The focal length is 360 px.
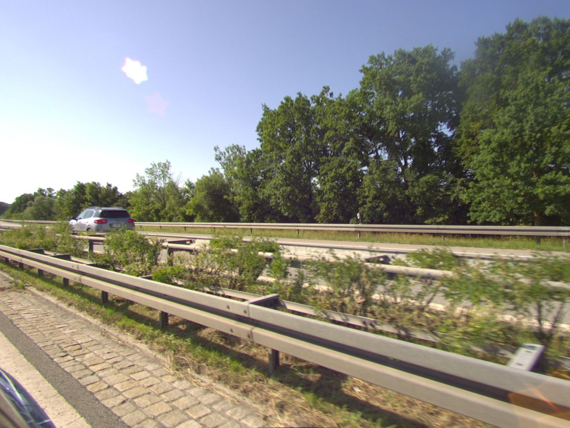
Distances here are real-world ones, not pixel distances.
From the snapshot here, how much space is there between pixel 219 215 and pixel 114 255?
162 ft

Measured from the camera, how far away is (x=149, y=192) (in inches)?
3152

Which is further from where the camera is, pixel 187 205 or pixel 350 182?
pixel 187 205

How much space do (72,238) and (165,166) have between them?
76.0 metres

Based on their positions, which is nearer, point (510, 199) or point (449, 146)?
point (510, 199)

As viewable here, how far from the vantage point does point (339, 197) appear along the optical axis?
41.7m

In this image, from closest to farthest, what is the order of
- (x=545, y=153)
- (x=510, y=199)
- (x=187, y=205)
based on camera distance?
(x=545, y=153) → (x=510, y=199) → (x=187, y=205)

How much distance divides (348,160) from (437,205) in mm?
13645

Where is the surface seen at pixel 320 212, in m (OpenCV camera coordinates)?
(4.68, -0.16, 46.11)

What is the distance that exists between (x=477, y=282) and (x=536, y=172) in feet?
96.7

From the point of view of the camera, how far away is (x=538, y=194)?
2062 centimetres

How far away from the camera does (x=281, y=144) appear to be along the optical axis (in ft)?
159

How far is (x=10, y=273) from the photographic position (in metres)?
9.42

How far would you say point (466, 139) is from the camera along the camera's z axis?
34659 mm

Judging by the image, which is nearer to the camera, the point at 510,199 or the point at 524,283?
the point at 524,283

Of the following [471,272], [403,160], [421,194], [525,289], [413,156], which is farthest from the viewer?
[403,160]

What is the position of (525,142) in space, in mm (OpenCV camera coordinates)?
(15360, -4446, 22164)

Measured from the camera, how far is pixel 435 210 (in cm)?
3549

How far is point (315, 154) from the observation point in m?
53.4

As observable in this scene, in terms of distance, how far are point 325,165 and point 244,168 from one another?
16927mm

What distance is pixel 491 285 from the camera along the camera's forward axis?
243 cm

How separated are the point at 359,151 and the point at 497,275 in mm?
37923

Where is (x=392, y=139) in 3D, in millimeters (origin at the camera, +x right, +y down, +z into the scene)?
(11618, -7777, 37968)
